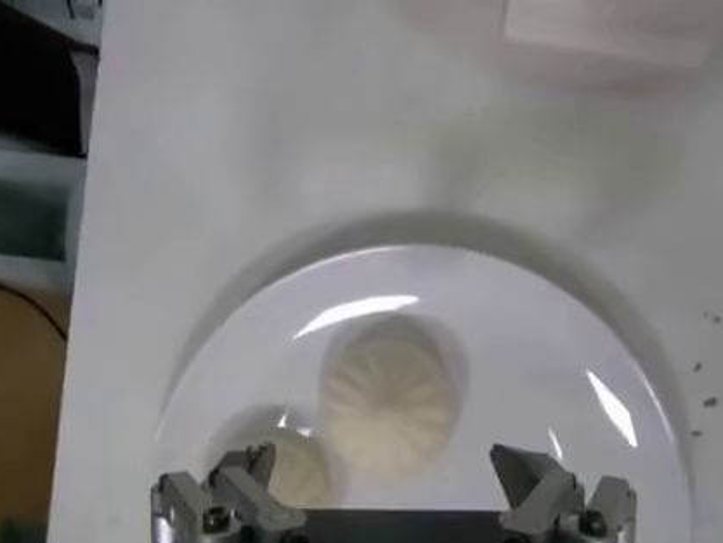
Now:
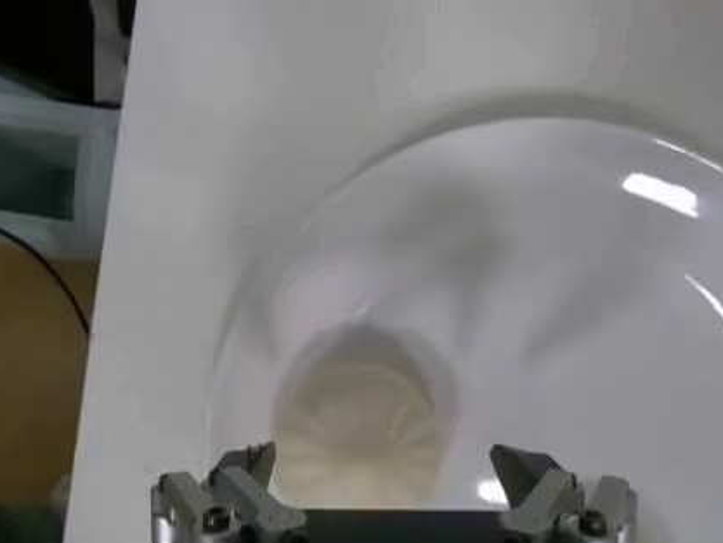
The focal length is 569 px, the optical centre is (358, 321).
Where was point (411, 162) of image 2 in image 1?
[301, 278]
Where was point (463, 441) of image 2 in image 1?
[354, 492]
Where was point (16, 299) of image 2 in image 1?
[19, 328]
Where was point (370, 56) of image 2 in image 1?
[275, 184]
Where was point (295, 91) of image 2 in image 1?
[217, 213]
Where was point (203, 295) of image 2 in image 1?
[148, 377]
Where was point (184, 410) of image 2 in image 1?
[136, 468]
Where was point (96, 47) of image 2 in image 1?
[81, 104]
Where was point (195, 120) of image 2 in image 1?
[138, 237]
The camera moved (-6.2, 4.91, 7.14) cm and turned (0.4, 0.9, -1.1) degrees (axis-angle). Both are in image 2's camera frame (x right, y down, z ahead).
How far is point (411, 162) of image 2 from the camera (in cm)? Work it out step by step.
Same point in image 1: (301, 278)
Lens distortion: small
Without the rotation = (301, 278) rotated by (-0.4, -0.9, 1.1) degrees = (293, 281)
Shift in y = 281 - 162 = 119 px
Pixels from centre = 281 - 321 = -40 px
Depth = (focal length · move down - pixels from centre · move ahead) / shift = (569 · 4.91 - (-40) · 7.14) / 119 = (2793.79 - (-285.6)) / 119 = 3079.39 / 119 = 25.9 cm
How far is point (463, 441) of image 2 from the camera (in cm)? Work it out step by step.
Same point in image 1: (354, 492)
Lens distortion: small
Without the rotation = (354, 492) rotated by (-0.4, -0.9, 1.1) degrees = (342, 496)
Shift in x = 342 - 463 = -121 px
Pixels from centre = 342 - 358 = -16 px
Depth = (focal length · move right - pixels from centre · move ahead) / shift = (569 · (-6.2) - (-16) · 7.14) / (-121) = (-3527.8 - (-114.24)) / (-121) = -3413.56 / (-121) = 28.2 cm
